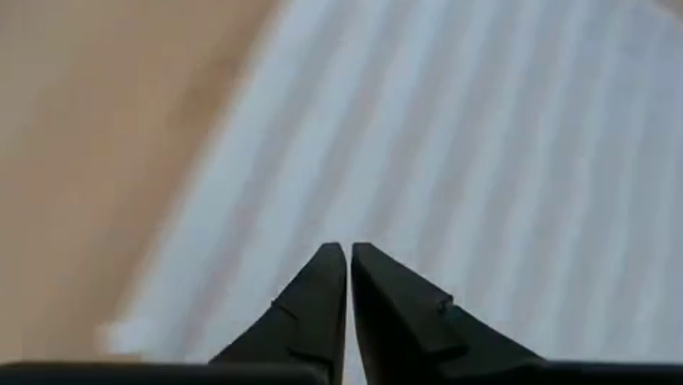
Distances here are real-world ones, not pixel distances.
Q: distance between point column 99, row 66 and point column 242, row 80? Round it.
It's about 7 cm.
quick q: point column 401, row 37 farther from cam than point column 179, row 8? True or false?
true
Depth estimate for point column 242, row 80, please. Round it.
Somewhere near 24 cm.
What's the range from the camera to point column 181, row 83? Round it.
Depth: 23 cm.
Estimate, in the real 3D scene, the distance from point column 401, row 37 to point column 174, row 15. Round it.
I get 13 cm.
At what distance from the camera does point column 99, row 66 appear? Round it.
Roughly 22 cm.
What's the range from the camera to point column 172, row 133? Round it.
About 22 cm.
What's the range from the camera to point column 174, row 15? Round it.
The camera is 23 cm from point column 174, row 15.
